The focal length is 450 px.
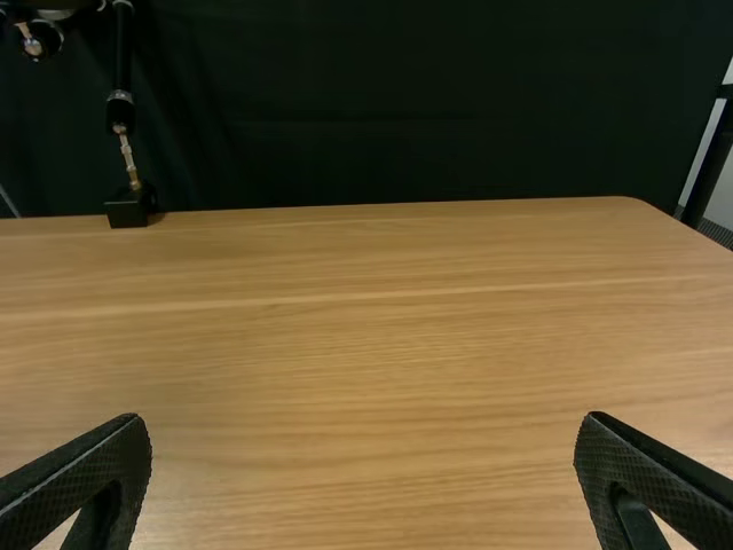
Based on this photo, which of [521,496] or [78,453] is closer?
[78,453]

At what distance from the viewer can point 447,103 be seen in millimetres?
660

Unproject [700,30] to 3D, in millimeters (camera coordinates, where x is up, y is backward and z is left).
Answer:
(360, -643, -497)

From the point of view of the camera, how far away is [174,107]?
628 mm

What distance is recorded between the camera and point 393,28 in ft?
1.98

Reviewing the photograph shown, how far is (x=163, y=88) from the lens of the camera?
0.61m

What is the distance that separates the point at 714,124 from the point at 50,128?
1.03m

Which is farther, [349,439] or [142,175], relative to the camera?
[142,175]

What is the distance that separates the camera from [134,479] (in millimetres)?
90

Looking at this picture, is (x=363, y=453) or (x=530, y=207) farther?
(x=530, y=207)

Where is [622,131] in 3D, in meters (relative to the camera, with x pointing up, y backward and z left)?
(0.235, -0.707, -0.423)

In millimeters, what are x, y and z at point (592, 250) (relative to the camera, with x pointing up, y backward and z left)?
(30, -504, -266)

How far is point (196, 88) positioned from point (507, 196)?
51.1 centimetres

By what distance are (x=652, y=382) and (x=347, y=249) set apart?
0.31 metres

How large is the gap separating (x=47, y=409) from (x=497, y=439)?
303mm

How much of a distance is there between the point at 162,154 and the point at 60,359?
0.40m

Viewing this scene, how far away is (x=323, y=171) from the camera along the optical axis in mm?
694

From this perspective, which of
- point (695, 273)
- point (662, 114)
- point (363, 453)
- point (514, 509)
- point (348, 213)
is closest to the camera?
point (514, 509)

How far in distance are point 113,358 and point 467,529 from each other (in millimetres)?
285

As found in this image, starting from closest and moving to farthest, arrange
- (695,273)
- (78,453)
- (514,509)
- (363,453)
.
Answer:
(78,453) → (514,509) → (363,453) → (695,273)

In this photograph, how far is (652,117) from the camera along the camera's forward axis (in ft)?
2.30

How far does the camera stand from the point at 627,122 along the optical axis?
700 mm

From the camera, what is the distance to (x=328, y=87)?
2.081 feet
